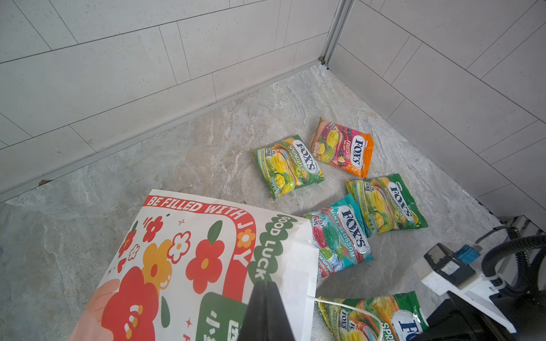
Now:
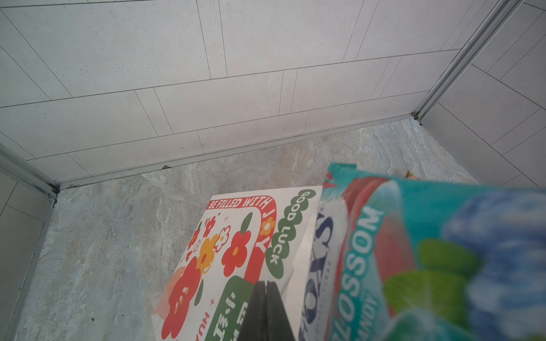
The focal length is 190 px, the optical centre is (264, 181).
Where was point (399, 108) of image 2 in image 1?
[306, 54]
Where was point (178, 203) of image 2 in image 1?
[73, 222]
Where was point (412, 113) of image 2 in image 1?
[319, 58]
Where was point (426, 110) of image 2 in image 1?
[330, 53]
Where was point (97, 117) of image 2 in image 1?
out of view
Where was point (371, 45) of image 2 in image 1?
out of view
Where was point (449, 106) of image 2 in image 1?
[346, 45]
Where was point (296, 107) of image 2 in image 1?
[195, 72]
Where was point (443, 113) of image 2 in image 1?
[344, 54]
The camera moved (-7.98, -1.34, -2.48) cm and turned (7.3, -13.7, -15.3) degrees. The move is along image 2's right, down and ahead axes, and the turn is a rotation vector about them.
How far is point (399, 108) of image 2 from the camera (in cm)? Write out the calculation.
Same point in image 1: (306, 54)
Lens distortion: small, but non-square pixels can throw off triangulation
Depth: about 68.3 cm
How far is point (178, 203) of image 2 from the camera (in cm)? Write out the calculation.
Same point in image 1: (73, 222)
Lens distortion: small
With the camera's turn undone = (73, 222) rotated by (-7.3, 13.7, 15.3) degrees = (139, 199)
Disparity in x = 139 - 178 = -39 px
Pixels from centre = 139 - 264 = -125 px
Depth = (focal length * move right - pixels from centre * move ahead) / disparity = (190 * (-7.98) - (-125) * (-2.48)) / (-39) = (-1516.2 - 310) / (-39) = -1826.2 / (-39) = 46.8 cm
